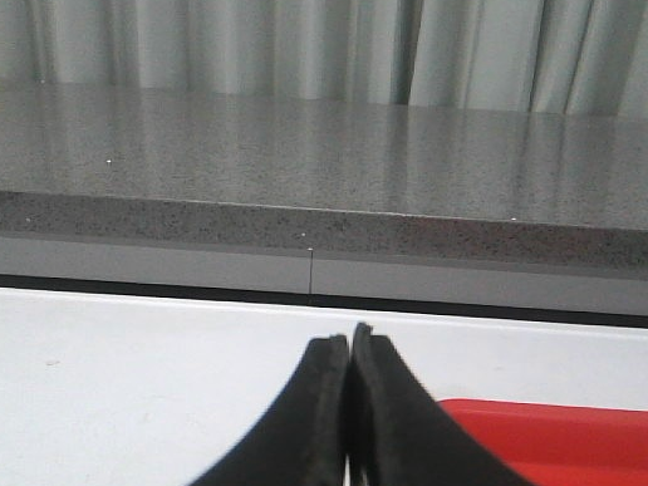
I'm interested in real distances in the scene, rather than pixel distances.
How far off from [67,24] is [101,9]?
0.067m

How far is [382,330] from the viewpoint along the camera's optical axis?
542mm

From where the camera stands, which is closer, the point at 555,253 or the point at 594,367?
the point at 594,367

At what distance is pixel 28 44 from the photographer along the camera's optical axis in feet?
3.888

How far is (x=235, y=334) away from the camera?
527 mm

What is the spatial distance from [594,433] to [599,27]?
87.9 centimetres

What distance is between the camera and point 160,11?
1117 mm

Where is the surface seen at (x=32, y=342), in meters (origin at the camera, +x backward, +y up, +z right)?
(-0.509, -0.079, -0.234)

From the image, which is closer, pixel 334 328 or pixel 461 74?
pixel 334 328

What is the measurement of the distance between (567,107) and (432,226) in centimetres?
71.6

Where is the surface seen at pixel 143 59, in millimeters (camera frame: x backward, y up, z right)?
(-1137, 334, -327)

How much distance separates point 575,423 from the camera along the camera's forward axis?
1.255ft

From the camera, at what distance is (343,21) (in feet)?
3.660

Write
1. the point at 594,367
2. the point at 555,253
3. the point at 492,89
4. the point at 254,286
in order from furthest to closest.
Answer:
the point at 492,89 → the point at 254,286 → the point at 555,253 → the point at 594,367

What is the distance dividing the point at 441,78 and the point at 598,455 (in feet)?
2.825

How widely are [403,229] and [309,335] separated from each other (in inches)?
4.87

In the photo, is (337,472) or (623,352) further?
(623,352)

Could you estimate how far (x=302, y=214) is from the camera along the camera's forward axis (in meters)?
0.542

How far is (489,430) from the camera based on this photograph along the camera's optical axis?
387mm

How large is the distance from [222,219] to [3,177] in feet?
0.717

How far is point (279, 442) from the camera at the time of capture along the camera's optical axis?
82 millimetres

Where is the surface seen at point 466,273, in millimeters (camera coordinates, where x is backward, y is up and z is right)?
(-558, -28, 130)

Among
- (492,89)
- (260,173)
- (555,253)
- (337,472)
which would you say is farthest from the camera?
(492,89)
